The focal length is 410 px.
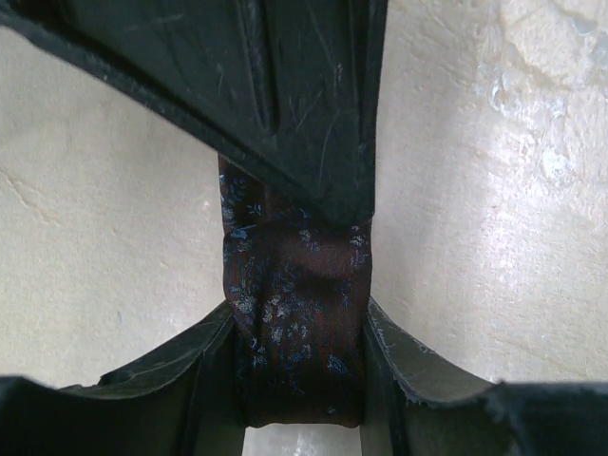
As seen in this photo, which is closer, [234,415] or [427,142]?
[234,415]

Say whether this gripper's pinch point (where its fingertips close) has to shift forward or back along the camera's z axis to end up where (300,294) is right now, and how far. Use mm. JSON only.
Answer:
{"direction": "back", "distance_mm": 36}

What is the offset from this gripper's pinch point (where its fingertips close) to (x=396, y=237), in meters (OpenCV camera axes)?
(0.035, -0.022, 0.007)

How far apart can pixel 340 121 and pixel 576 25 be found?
0.125 m

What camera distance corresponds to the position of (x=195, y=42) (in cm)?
8.0

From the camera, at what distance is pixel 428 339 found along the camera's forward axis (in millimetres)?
152

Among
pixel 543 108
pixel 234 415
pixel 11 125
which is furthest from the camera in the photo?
pixel 11 125

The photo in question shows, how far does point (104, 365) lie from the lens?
0.547 feet

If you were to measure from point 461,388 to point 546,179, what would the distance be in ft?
0.385

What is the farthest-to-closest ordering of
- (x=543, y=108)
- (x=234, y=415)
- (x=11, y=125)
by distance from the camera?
(x=11, y=125) > (x=543, y=108) > (x=234, y=415)

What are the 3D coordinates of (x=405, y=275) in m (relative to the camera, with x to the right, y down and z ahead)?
(0.039, 0.018, 0.154)

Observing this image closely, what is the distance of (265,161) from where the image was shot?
0.095m

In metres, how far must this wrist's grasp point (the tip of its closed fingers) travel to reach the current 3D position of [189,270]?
0.049

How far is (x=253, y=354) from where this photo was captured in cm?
11.1

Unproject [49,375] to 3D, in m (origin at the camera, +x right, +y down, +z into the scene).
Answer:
(-0.102, 0.060, 0.169)

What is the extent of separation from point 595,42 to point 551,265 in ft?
0.286

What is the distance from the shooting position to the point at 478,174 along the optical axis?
0.502 feet

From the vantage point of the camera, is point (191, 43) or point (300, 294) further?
point (300, 294)

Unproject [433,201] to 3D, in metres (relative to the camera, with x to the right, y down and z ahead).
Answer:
(0.050, -0.010, 0.155)

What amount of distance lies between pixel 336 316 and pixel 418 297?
0.057 meters

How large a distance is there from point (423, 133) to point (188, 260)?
0.343 ft

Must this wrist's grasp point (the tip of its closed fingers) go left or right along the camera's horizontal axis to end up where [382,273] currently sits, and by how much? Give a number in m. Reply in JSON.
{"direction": "right", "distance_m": 0.030}

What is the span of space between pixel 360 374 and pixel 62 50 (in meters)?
0.096

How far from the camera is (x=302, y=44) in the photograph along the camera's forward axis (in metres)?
0.084

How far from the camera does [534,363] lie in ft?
0.482

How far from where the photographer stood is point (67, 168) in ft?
0.568
